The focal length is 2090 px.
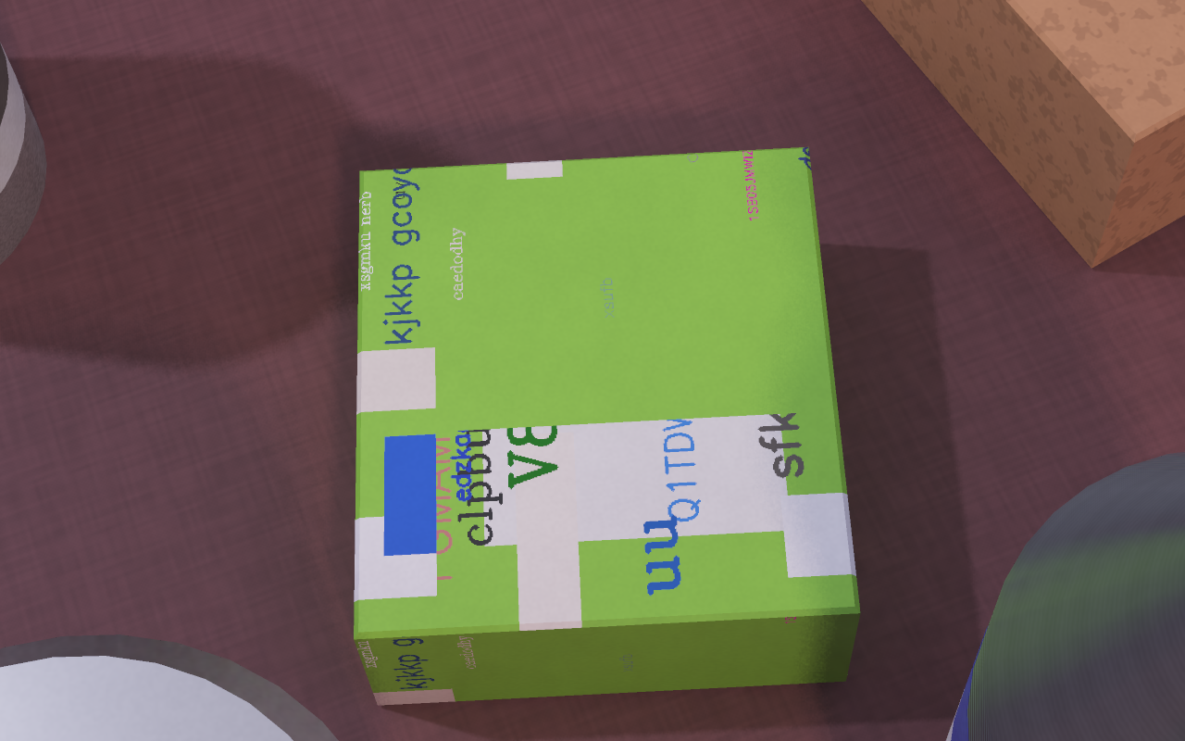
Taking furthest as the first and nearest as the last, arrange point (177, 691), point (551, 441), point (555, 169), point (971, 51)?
point (971, 51) > point (555, 169) > point (551, 441) > point (177, 691)

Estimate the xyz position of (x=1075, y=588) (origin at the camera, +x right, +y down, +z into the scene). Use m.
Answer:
(0.051, 0.023, 0.219)

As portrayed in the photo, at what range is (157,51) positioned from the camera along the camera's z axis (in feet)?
1.322

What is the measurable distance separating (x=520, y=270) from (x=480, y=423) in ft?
0.094

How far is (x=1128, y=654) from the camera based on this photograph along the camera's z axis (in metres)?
0.208

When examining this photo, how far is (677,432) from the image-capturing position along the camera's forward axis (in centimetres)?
32.6

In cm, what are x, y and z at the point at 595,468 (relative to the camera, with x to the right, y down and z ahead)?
(0.1, 1.5, 32.3)

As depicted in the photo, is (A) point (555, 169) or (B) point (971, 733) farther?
(A) point (555, 169)

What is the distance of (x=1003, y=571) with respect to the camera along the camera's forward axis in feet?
1.136

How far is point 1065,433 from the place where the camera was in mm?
358

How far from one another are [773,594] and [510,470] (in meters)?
0.045

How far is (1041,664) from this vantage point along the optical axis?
220mm

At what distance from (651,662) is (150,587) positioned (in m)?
0.087

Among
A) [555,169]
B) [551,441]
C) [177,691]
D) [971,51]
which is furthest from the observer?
[971,51]

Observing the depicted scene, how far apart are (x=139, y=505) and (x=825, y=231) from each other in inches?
5.14

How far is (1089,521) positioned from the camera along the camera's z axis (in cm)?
22.7

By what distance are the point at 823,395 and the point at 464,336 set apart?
0.058 meters

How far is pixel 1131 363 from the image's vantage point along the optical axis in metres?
0.364

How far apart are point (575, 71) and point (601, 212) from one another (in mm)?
61

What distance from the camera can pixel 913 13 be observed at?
385 mm

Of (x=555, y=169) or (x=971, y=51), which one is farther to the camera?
(x=971, y=51)

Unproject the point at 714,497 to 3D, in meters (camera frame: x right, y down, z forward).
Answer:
(0.019, 0.019, 0.320)
